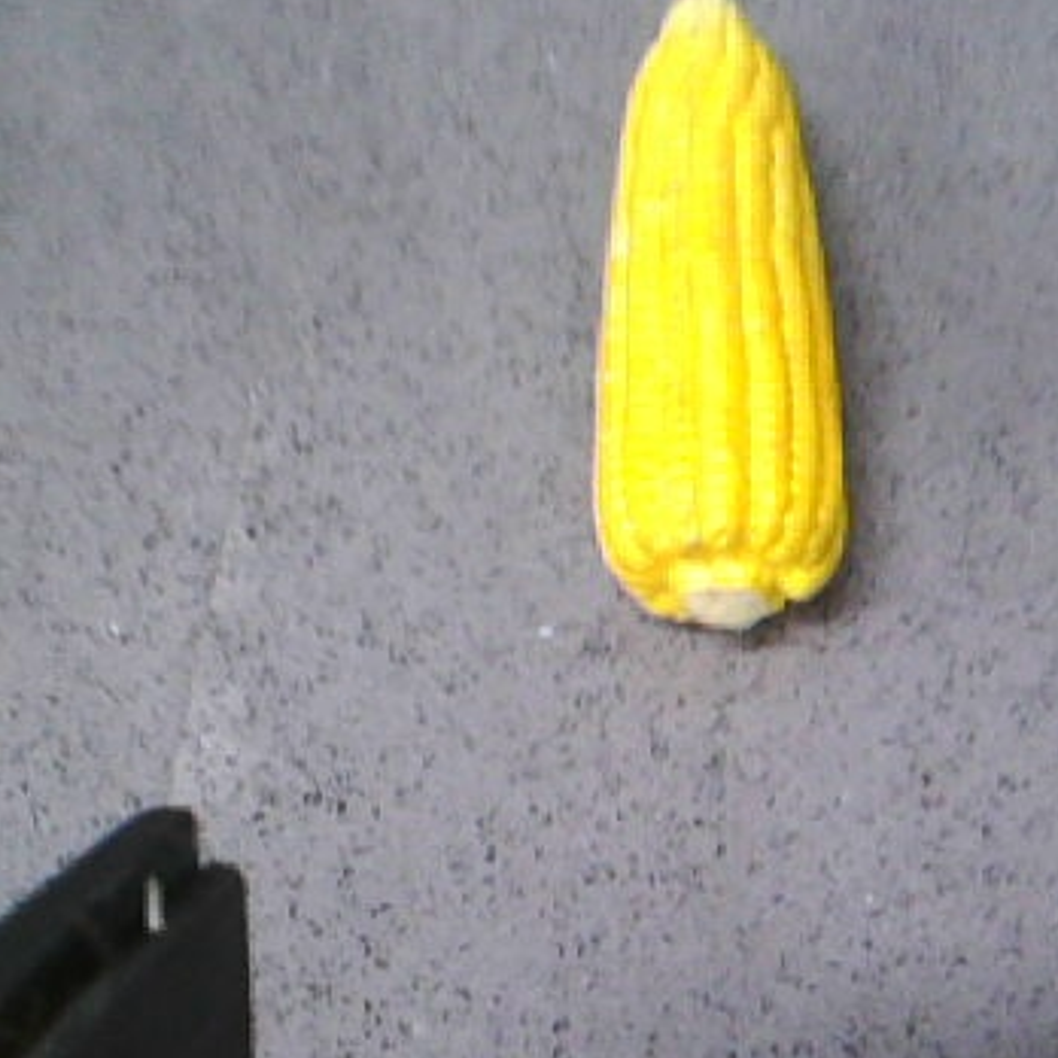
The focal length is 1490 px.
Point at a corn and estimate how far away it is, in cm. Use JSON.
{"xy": [722, 484], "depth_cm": 28.4}
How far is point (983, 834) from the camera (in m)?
0.29
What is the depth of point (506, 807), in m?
0.30
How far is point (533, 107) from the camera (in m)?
0.41
